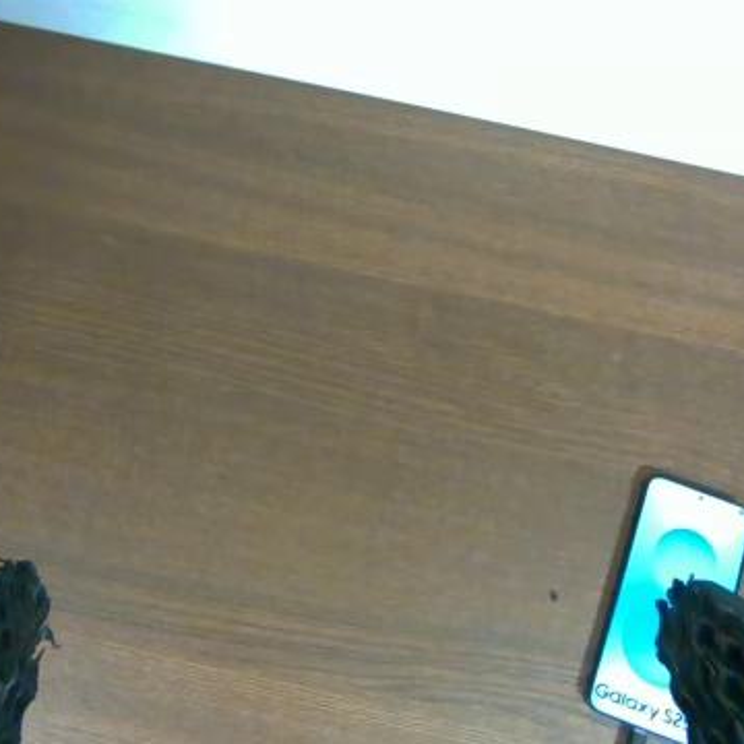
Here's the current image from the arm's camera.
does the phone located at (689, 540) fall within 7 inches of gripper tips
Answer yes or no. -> no
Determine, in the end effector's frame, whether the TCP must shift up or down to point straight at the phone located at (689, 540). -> down
